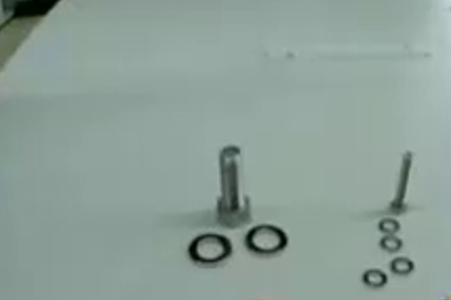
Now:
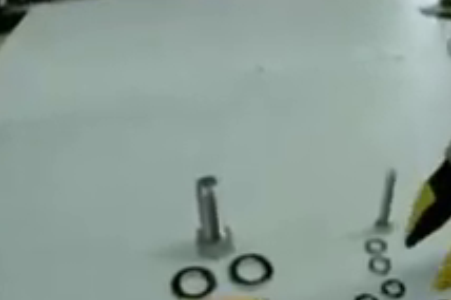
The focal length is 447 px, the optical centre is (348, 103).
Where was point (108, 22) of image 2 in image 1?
[143, 6]
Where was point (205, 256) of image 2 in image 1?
[223, 224]
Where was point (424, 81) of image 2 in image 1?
[450, 77]
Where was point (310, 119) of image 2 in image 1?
[336, 104]
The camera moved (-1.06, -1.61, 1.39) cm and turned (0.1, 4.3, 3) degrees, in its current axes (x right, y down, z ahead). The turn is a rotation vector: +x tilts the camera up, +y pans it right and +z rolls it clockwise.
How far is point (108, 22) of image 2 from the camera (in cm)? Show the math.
Same point in image 1: (143, 6)
Lens distortion: too large to triangulate
Depth ≈ 86.1 cm
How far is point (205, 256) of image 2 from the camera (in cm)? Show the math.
Same point in image 1: (223, 224)
Lens distortion: too large to triangulate
Depth ≈ 34.1 cm
